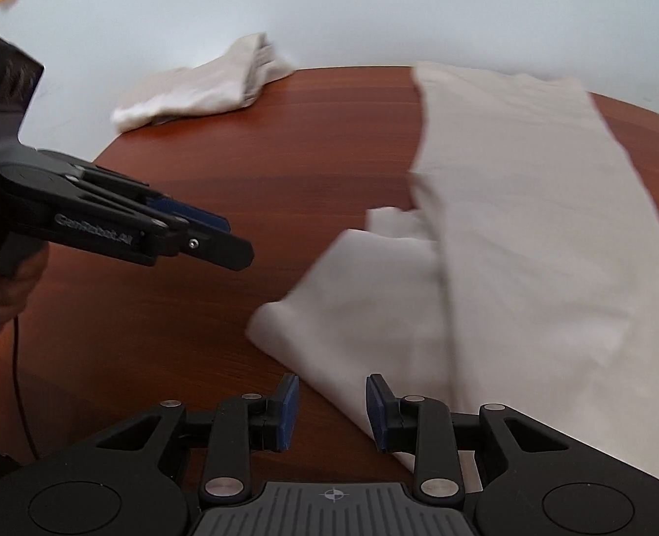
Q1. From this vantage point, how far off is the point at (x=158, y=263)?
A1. Approximately 32.6cm.

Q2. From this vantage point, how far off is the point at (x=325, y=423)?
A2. Approximately 20.5cm.

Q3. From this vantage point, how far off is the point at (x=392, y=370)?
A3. Approximately 21.9cm.

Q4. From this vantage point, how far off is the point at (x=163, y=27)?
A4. Approximately 59.6cm.

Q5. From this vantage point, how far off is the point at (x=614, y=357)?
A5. Approximately 19.5cm.

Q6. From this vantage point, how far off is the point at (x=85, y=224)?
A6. Approximately 14.4cm.

